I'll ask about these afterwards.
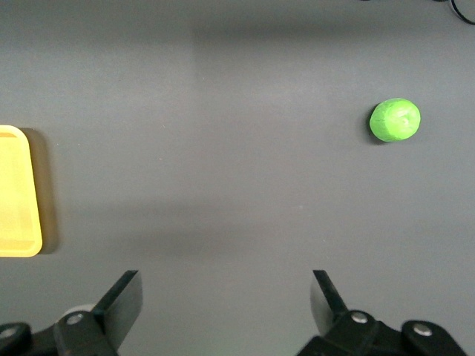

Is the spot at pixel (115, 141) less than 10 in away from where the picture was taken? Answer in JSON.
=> {"estimate": false}
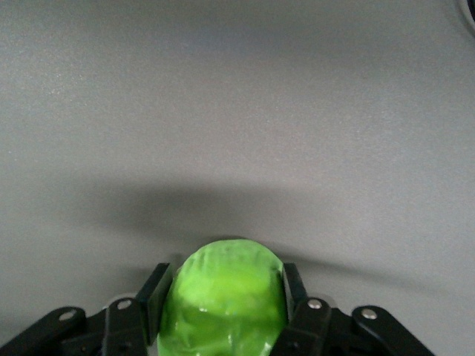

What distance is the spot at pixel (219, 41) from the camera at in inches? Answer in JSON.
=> {"estimate_in": 6.6}
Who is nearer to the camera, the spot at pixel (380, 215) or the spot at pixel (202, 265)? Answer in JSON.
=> {"estimate": "spot at pixel (202, 265)"}
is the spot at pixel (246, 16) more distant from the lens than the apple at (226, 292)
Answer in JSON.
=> {"estimate": true}
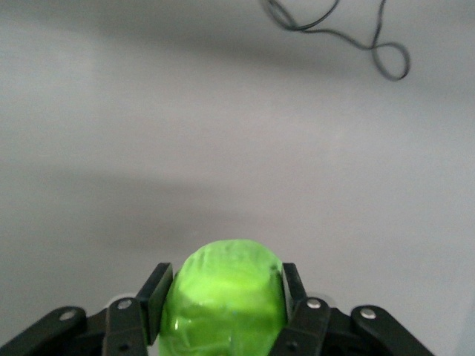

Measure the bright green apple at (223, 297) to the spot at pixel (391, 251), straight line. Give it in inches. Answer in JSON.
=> {"estimate_in": 20.7}
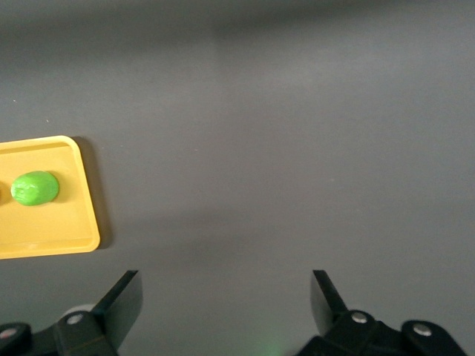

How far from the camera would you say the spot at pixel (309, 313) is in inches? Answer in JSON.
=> {"estimate_in": 26.2}
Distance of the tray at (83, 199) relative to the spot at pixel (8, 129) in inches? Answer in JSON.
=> {"estimate_in": 8.8}
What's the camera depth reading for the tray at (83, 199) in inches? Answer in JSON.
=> {"estimate_in": 25.5}
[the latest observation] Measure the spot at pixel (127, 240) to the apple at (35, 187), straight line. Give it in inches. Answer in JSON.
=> {"estimate_in": 8.5}
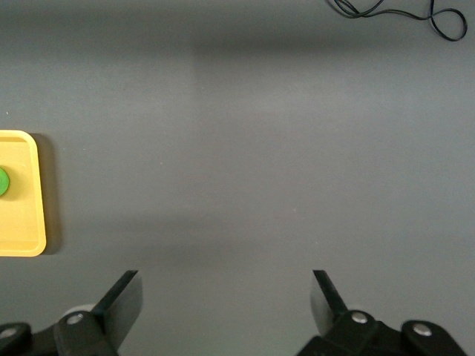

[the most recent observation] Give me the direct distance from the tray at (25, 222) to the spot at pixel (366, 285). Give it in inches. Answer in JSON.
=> {"estimate_in": 29.5}
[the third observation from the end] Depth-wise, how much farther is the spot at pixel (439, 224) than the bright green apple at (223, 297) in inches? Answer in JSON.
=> {"estimate_in": 16.4}
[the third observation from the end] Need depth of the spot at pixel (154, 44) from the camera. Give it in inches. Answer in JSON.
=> {"estimate_in": 18.3}
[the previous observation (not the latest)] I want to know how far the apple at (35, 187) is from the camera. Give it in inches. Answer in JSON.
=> {"estimate_in": 22.9}
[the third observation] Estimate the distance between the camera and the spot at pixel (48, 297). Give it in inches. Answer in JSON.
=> {"estimate_in": 21.5}
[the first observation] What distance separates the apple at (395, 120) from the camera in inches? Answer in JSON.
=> {"estimate_in": 18.4}
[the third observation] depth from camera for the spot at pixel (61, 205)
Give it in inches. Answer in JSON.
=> {"estimate_in": 20.1}
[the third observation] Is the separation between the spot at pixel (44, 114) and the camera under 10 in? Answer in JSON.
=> {"estimate": false}
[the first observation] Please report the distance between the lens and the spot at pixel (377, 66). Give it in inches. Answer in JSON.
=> {"estimate_in": 20.2}
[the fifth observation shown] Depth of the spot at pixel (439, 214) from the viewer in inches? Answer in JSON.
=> {"estimate_in": 23.1}
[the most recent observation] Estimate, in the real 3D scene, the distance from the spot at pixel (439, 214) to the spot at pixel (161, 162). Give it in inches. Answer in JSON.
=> {"estimate_in": 22.9}
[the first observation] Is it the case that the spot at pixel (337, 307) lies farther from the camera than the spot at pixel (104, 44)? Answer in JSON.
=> {"estimate": false}
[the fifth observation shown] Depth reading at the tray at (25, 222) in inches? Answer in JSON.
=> {"estimate_in": 24.3}
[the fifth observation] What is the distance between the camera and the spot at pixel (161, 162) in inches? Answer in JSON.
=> {"estimate_in": 23.2}
